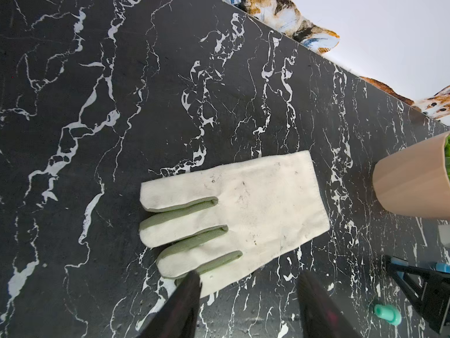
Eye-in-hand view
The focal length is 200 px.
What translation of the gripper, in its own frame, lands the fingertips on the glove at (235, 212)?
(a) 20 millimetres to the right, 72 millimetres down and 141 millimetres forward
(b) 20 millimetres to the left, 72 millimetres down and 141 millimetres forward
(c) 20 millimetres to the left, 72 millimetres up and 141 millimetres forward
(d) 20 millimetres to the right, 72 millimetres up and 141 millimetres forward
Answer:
(b)
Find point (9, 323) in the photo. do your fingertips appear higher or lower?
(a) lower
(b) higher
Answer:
(b)
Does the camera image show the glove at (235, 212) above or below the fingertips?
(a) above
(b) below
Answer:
(a)
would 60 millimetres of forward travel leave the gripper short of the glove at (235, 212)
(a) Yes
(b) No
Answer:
(a)
